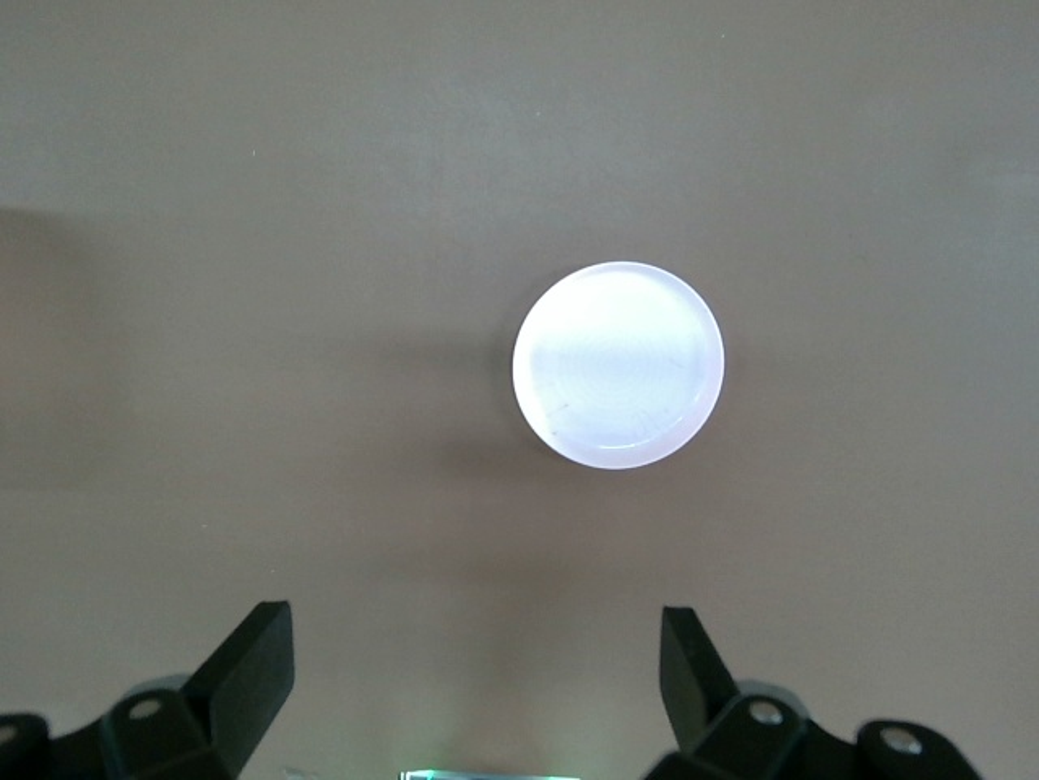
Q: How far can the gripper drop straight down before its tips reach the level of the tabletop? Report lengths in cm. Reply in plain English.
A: The tool tip's height over the tabletop is 41.4cm.
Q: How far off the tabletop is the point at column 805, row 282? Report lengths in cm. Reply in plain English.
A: The point at column 805, row 282 is 0.0cm above the tabletop.
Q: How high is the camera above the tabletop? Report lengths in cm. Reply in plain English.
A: The lens's height over the tabletop is 56.0cm.
